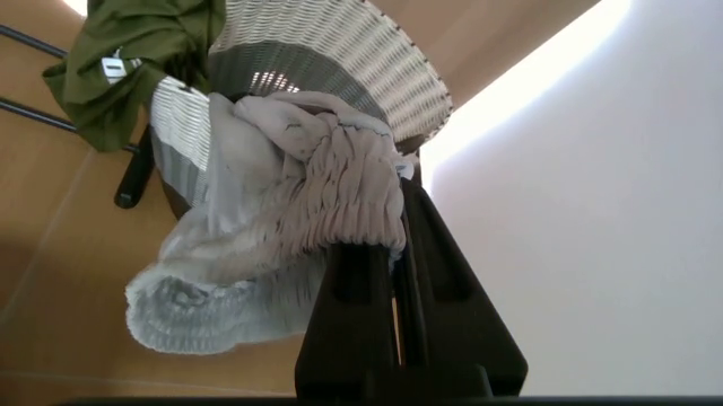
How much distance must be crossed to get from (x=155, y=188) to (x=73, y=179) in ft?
0.418

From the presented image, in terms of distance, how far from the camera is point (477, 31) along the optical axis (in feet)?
2.690

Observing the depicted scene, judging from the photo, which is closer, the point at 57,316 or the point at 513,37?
the point at 57,316

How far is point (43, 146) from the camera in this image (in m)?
0.613

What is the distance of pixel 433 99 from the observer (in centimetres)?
66.6

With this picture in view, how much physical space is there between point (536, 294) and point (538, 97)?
16.98 inches

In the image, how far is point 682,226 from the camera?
0.558m

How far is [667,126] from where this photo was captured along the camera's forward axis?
1.993ft

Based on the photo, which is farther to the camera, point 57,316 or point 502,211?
point 502,211

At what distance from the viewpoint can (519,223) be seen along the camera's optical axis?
2.568 feet

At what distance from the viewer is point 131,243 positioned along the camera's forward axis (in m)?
0.643

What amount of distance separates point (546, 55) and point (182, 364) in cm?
98.0

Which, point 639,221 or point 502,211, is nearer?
point 639,221

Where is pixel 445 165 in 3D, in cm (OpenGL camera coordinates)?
(23.1, 10.4, -100.7)

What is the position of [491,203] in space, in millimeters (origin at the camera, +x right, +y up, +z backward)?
(306, -2, -855)

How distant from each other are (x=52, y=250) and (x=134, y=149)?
0.217m

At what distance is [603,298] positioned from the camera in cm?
62.3

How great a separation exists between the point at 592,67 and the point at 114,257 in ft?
3.213

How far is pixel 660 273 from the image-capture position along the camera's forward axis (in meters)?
0.568

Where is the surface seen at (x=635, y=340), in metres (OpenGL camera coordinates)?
(0.439, -0.221, -0.575)

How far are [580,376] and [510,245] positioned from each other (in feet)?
0.897
